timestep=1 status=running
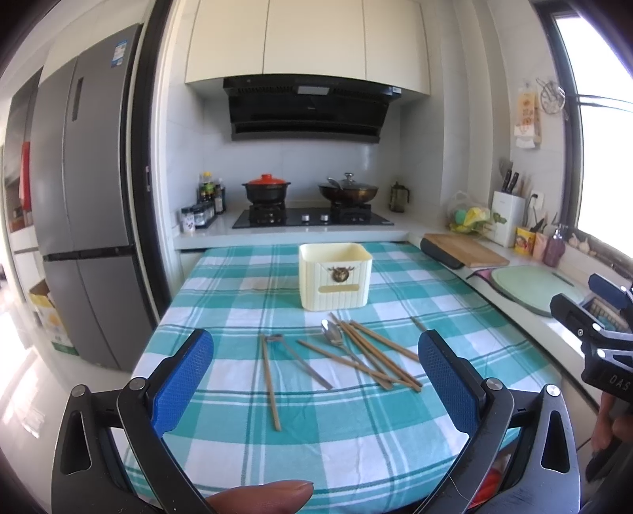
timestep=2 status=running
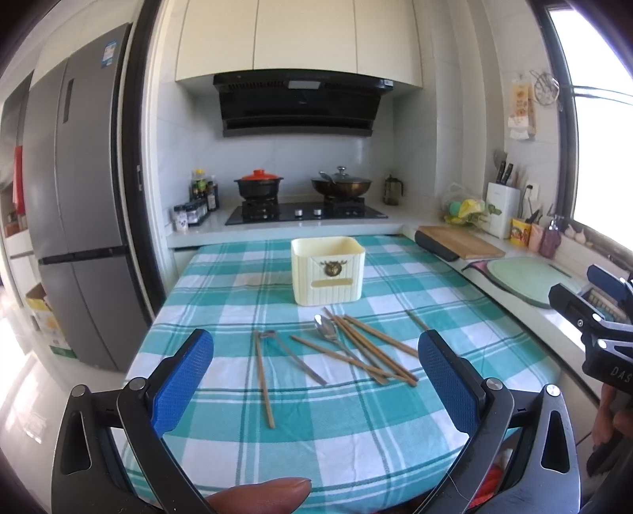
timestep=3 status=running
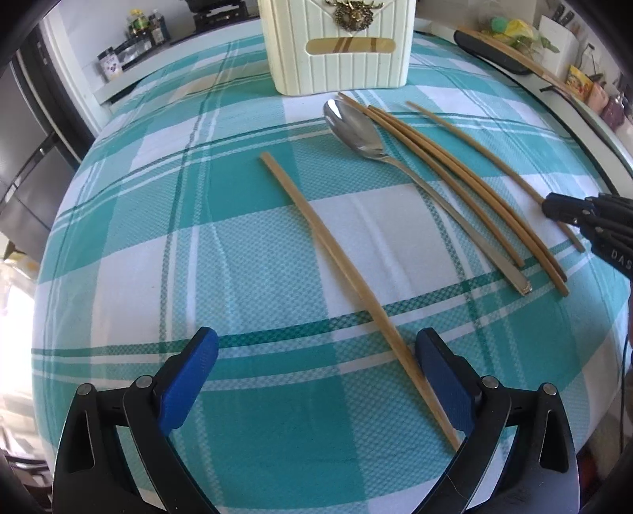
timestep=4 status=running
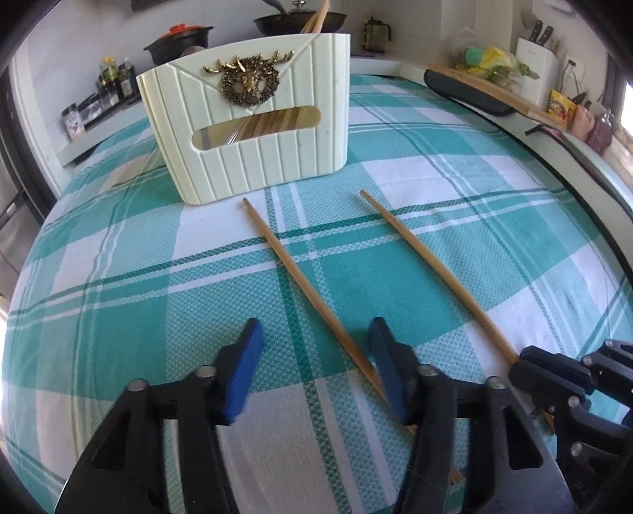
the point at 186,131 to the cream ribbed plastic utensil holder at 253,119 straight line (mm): 50
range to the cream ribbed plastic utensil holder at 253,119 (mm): 150
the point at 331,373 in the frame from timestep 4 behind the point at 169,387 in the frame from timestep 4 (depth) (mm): 42
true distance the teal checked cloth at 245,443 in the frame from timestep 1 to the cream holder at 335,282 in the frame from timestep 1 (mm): 379
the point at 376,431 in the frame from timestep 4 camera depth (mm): 90
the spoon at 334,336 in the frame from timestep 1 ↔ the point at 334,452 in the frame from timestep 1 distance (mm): 240
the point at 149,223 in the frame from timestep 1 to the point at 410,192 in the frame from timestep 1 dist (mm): 1397
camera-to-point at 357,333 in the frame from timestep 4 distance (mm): 122
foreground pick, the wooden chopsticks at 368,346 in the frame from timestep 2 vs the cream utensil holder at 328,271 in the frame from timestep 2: wooden chopsticks
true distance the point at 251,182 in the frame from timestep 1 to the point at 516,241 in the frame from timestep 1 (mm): 1321
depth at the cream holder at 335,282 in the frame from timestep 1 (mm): 543
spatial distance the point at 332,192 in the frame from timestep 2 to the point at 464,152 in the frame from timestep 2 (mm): 759
